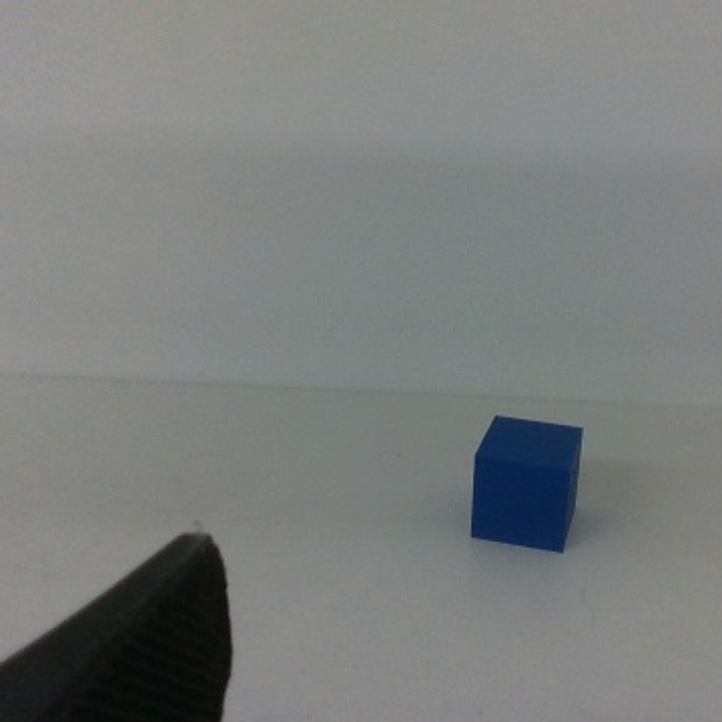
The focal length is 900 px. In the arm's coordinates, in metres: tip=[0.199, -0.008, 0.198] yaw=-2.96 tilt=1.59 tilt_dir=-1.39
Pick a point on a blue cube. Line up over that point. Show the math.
Blue cube: pixel (526, 482)
Going straight down, the gripper lands: below the image
Offset right in the image ≈ 0.032 m
Offset up in the image ≈ 0.314 m
Image right, in the arm's axes = (cos(yaw), sin(yaw)) = (cos(-2.96), sin(-2.96)) = (-0.984, -0.181)
Image up, in the arm's axes = (-sin(yaw), cos(yaw)) = (0.181, -0.984)
Move = offset right · image right + offset up · image up = 0.032 · (-0.984, -0.181) + 0.314 · (0.181, -0.984) = (0.025, -0.315) m
Target = tip + move = (0.199, -0.008) + (0.025, -0.315) = (0.224, -0.323) m
Length of the move = √(0.025² + (-0.315)²) = 0.316 m
Lined up before moving (within 0.02 m)? 0.316 ≥ 0.02, so no
